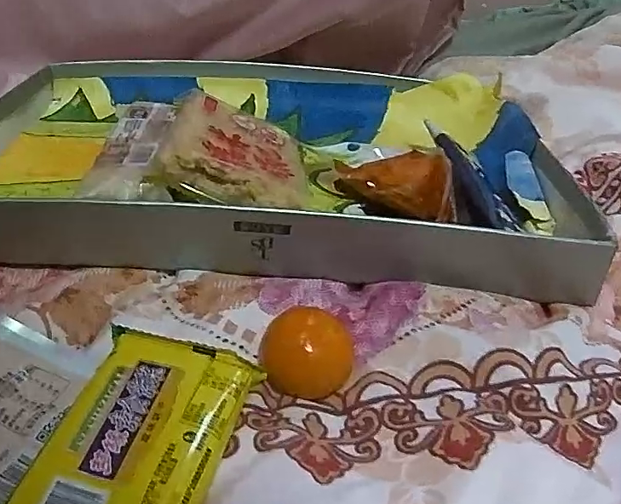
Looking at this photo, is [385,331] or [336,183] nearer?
[385,331]

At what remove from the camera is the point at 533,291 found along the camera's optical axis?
0.934ft

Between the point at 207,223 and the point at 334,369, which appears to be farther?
the point at 207,223

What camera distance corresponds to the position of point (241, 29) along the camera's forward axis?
651 mm

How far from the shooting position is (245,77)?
494 millimetres

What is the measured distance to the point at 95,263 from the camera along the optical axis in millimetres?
279

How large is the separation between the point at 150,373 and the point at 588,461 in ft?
0.514

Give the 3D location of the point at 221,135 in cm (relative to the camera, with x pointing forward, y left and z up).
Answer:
(32.7, 4.5, 6.1)

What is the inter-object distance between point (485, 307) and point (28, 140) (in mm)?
321

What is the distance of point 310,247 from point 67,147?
0.219m

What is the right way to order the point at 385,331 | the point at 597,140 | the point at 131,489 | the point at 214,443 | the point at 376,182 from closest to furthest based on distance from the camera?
the point at 131,489, the point at 214,443, the point at 385,331, the point at 376,182, the point at 597,140

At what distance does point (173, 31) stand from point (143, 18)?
34 mm

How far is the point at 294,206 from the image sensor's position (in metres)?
0.313

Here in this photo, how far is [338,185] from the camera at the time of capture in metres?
0.369

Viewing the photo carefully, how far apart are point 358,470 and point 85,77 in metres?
0.410

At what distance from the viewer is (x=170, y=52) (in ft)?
2.130

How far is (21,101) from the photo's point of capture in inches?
16.79

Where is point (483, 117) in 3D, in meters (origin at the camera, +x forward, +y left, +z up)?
(0.461, -0.130, 0.103)

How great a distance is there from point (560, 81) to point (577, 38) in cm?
20.7

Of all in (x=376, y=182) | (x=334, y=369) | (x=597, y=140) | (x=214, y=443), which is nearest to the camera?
(x=214, y=443)

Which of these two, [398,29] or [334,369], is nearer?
[334,369]

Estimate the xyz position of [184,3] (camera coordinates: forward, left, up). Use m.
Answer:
(0.617, 0.120, 0.261)

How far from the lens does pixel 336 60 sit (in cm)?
67.9
